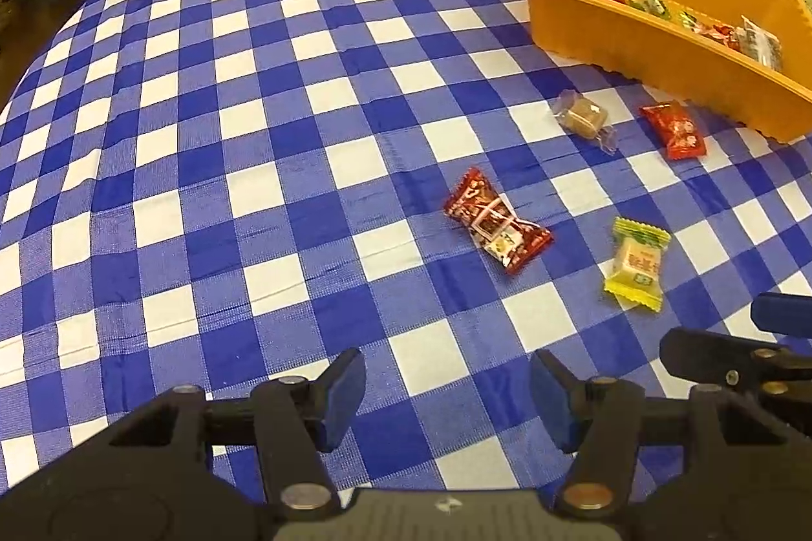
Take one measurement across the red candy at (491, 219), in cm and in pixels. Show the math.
Real span ≈ 5.0 cm
Endpoints: (457, 189), (533, 256)
Span in pixels = √((533 - 457)² + (256 - 189)²) = 101 px
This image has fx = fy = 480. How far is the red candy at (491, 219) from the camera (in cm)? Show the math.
Depth = focal length × real span / span in pixels = 480 × 5.0 / 101 = 23.8 cm
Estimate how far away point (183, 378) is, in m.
0.187
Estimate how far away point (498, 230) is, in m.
0.226
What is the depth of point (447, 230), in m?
0.236
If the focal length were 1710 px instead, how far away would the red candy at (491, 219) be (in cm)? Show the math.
Depth = focal length × real span / span in pixels = 1710 × 5.0 / 101 = 84.7 cm
